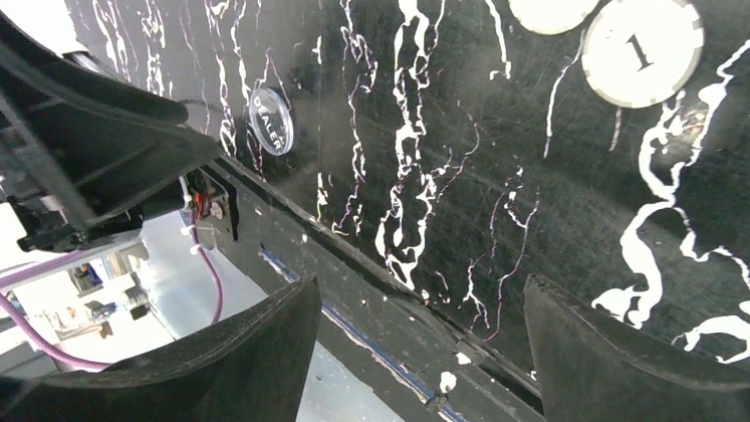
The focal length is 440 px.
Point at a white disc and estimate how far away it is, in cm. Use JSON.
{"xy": [643, 46], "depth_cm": 15.3}
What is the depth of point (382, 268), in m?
0.314
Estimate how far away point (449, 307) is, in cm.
28.2
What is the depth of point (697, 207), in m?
0.163
